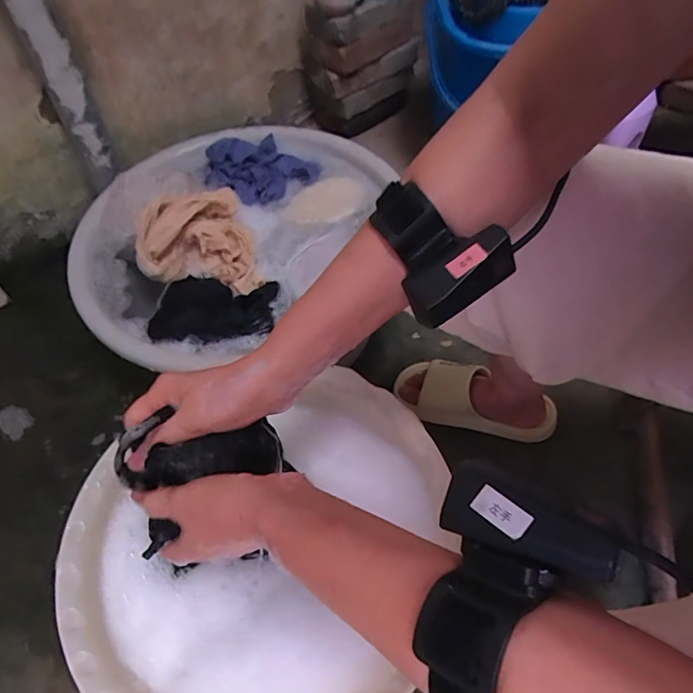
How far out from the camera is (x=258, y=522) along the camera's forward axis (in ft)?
0.799

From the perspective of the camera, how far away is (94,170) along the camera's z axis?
3.216 feet

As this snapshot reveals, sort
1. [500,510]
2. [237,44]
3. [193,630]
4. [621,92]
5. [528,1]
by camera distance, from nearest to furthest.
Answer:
1. [500,510]
2. [621,92]
3. [193,630]
4. [528,1]
5. [237,44]

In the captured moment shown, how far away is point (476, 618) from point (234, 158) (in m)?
0.790

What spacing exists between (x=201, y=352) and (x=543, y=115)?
440 millimetres

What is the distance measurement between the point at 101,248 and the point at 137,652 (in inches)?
22.06

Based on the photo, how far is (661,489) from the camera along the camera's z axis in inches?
22.55

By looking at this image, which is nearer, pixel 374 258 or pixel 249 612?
pixel 374 258

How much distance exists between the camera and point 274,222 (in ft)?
2.427

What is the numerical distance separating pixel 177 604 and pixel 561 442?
22.99 inches

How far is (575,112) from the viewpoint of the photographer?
0.277 m

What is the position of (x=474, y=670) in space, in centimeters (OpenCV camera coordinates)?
(4.7, 11.9, 15.3)

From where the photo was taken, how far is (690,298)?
364 mm

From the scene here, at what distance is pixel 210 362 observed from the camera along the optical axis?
22.69 inches

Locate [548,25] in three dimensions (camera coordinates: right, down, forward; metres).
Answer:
(0.108, -0.168, 0.273)

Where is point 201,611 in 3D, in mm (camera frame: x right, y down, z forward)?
(-134, 245, 397)

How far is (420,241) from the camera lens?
30.6cm

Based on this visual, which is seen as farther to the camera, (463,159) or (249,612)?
(249,612)

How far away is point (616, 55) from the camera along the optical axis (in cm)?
24.9

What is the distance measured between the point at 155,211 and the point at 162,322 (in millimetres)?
167

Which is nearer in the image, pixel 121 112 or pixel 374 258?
pixel 374 258

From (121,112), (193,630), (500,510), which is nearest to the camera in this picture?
(500,510)

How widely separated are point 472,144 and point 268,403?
0.208 meters
